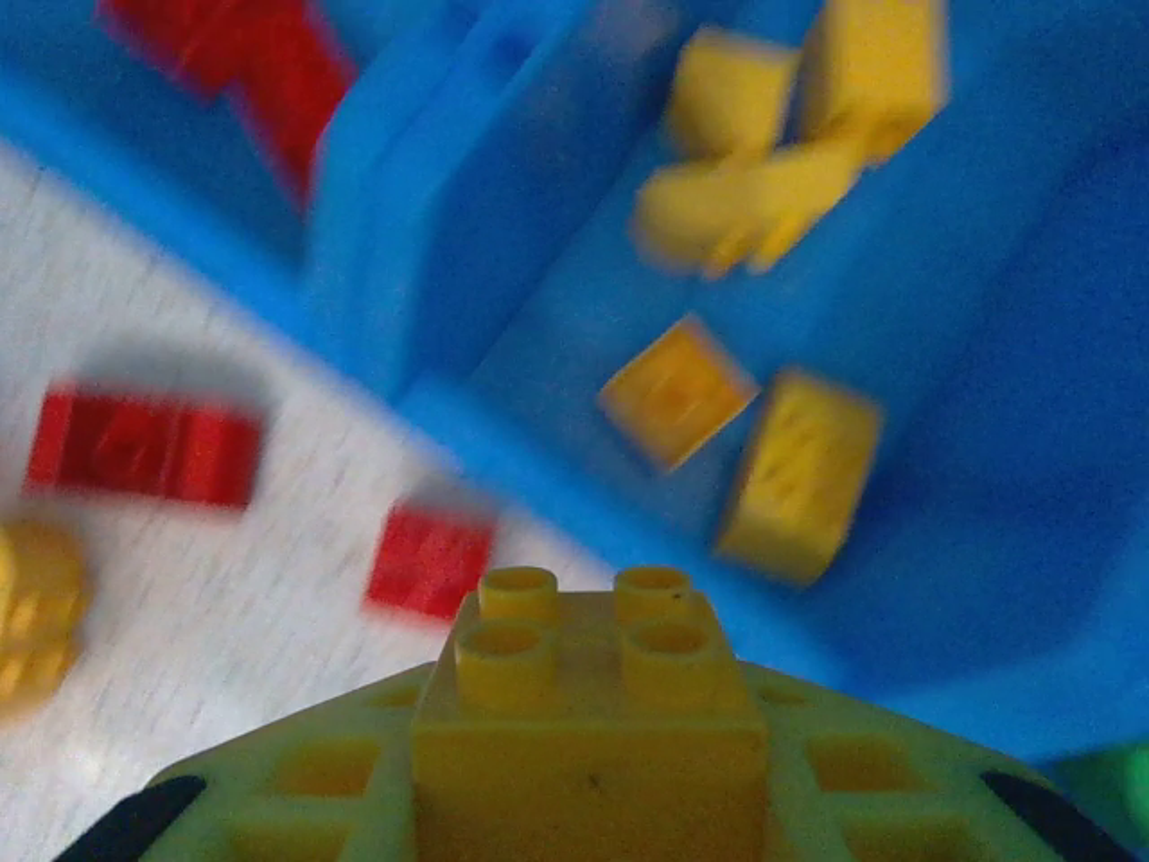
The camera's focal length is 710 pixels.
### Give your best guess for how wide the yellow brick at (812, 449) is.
Approximately 3.4 cm.

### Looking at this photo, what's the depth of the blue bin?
Approximately 15.6 cm.

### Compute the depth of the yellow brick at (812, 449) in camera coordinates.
Approximately 20.6 cm.

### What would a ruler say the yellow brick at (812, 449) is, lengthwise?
Approximately 5.9 cm.

